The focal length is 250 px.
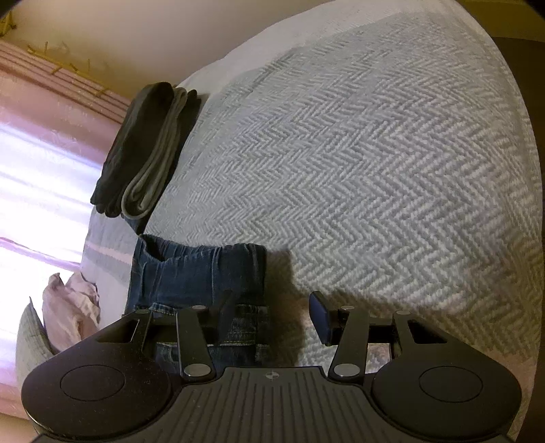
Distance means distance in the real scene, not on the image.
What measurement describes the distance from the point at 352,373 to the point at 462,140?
0.492ft

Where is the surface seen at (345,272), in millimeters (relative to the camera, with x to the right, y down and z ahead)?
(51, 26, 165)

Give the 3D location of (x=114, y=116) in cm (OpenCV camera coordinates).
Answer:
(-113.2, -86.2, 147.2)

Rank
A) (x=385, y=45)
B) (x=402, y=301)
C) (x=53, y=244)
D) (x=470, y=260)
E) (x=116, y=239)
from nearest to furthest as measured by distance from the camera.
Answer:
(x=470, y=260), (x=402, y=301), (x=385, y=45), (x=116, y=239), (x=53, y=244)

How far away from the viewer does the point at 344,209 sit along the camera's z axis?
17.7 centimetres

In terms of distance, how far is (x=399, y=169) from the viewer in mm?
150

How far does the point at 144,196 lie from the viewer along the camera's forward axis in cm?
43.9

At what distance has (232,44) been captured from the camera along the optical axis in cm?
115.6

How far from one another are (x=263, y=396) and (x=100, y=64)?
2.151 metres

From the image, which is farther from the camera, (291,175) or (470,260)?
(291,175)

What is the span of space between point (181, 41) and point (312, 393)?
169.7 cm

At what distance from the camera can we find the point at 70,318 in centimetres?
54.0

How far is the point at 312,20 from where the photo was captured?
0.292 meters

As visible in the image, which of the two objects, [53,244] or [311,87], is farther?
[53,244]

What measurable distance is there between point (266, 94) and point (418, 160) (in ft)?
0.744

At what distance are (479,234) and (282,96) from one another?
0.252m

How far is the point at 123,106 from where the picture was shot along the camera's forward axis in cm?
150.0

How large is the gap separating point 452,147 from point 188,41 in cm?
160.6

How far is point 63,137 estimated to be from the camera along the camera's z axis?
1.228 m

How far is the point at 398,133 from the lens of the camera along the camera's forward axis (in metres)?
0.155

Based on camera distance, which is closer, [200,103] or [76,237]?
[200,103]

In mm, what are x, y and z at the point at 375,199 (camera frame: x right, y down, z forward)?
(71, -23, 159)

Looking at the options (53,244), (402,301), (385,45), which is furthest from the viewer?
(53,244)
